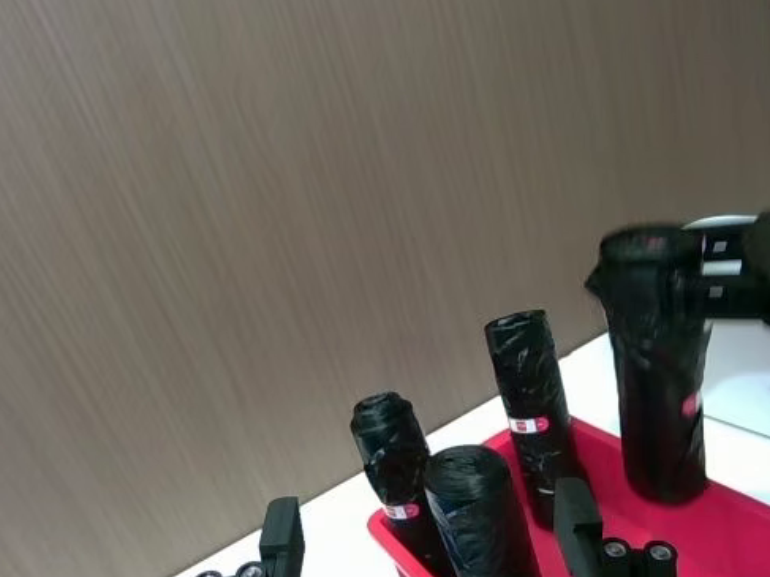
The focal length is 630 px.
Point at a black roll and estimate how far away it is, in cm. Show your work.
Position in the image: (468, 479)
Edge pixels: (452, 562), (528, 537)
Size in the image = √((528 - 452)² + (562 - 537)²) = 80 px
Real size ≈ 4.1 cm
Depth = focal length · real size / size in the image = 630 · 4.1 / 80 = 32.3 cm
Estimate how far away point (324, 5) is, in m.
0.528
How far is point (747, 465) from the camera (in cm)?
47.9
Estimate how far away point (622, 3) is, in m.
0.665
